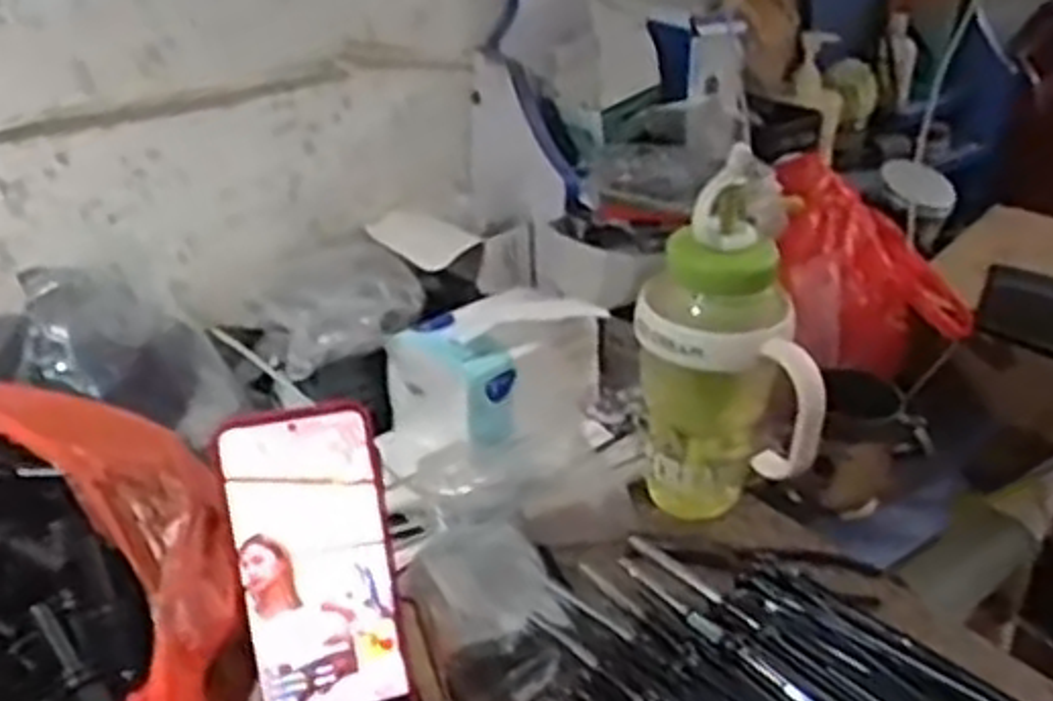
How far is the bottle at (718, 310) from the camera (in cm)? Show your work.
Opposite edges: (713, 174), (739, 501)
True size ≈ 22.6 cm
Size in the image = √((739 - 713)² + (501 - 174)²) = 328 px
Focal length ≈ 1150 px
Distance = focal length · true size / size in the image = 1150 · 22.6 / 328 = 79.2 cm
